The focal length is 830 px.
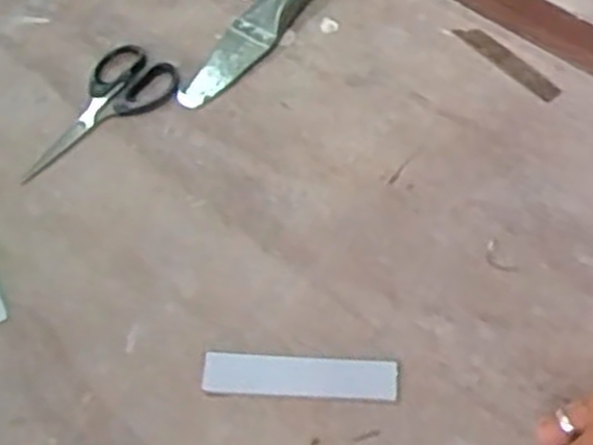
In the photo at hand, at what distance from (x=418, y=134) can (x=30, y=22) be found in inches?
12.46

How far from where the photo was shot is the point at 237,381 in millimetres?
470

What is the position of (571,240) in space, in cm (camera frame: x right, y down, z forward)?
(16.8, 1.1, 51.7)

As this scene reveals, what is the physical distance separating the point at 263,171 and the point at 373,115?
0.087 metres

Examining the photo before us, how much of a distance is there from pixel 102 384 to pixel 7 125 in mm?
221

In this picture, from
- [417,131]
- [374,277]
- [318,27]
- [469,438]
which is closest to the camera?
[469,438]

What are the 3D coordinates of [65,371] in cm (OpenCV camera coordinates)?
(-13.4, 8.6, 47.8)

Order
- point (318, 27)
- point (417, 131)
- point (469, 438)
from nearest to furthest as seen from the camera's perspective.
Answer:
point (469, 438), point (417, 131), point (318, 27)

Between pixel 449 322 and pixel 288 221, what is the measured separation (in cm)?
11.9

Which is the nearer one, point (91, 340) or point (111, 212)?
point (91, 340)

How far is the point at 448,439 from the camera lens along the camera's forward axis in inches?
17.85

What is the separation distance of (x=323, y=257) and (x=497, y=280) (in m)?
0.105

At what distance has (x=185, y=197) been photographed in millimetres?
543

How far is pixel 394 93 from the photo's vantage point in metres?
0.585

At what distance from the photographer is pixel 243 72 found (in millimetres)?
601

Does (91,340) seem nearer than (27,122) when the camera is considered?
Yes

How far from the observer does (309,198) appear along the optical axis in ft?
1.773

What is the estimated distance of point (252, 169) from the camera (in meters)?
0.555

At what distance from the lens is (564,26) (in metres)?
0.590

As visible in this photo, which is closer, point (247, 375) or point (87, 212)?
point (247, 375)

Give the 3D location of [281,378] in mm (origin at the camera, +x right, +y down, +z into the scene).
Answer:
(-9, 88, 470)

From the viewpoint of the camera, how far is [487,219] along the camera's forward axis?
0.522 meters

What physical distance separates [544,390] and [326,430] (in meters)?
0.122
